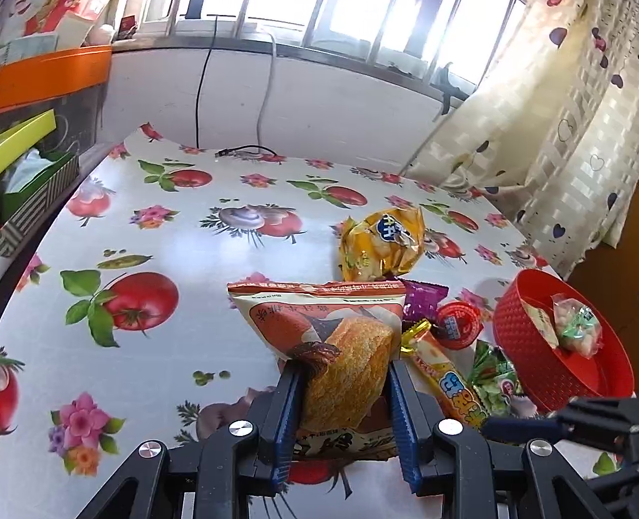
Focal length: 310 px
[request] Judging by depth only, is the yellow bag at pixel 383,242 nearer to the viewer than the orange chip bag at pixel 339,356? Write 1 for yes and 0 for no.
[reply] 0
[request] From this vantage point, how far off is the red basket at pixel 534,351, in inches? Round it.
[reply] About 9 inches.
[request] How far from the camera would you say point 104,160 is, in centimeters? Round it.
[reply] That's 34 centimeters.
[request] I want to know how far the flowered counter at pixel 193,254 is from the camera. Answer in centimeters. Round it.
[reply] 28 centimeters or so.
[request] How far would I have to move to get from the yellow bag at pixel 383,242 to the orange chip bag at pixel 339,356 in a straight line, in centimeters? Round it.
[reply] Best guess: 21 centimeters.
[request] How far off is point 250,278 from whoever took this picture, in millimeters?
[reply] Around 275 millimeters.
